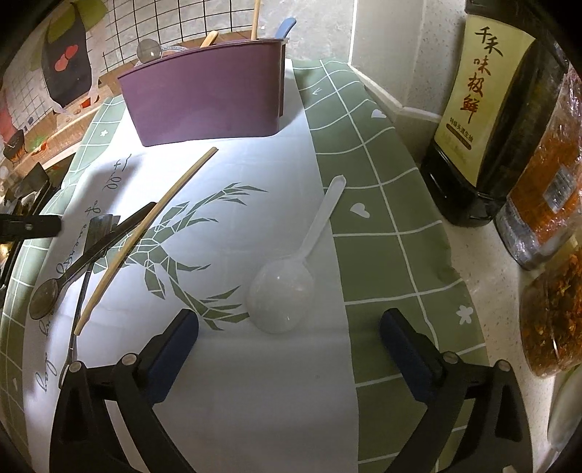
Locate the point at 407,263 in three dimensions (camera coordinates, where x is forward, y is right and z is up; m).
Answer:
(0.132, 0.077, -0.011)

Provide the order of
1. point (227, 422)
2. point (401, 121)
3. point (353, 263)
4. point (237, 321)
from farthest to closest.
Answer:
1. point (401, 121)
2. point (353, 263)
3. point (237, 321)
4. point (227, 422)

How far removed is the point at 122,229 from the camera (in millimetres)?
147

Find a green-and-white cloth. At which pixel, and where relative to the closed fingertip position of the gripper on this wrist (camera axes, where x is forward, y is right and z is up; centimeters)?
(367, 175), offset (4.5, 6.5, 9.7)

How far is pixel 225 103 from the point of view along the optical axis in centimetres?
17.9

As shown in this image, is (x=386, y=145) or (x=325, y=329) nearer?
(x=325, y=329)

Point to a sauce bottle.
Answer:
(484,120)

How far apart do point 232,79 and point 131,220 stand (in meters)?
0.153

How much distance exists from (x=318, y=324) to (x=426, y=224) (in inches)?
4.10

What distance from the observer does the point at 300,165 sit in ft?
0.612

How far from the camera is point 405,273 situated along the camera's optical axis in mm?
129

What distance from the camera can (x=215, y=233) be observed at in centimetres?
14.6

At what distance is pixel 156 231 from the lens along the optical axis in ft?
0.483

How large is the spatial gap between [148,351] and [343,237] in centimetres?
12.8

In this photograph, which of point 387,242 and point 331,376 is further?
point 387,242

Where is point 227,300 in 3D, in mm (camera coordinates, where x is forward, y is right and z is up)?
(120, -35, -30)

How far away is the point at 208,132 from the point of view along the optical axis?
0.207 m

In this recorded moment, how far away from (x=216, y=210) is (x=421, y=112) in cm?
20.9

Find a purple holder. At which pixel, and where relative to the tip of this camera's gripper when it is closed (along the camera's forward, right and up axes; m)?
(207,106), offset (0.051, -0.083, 0.177)

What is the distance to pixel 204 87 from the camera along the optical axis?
16.3 centimetres
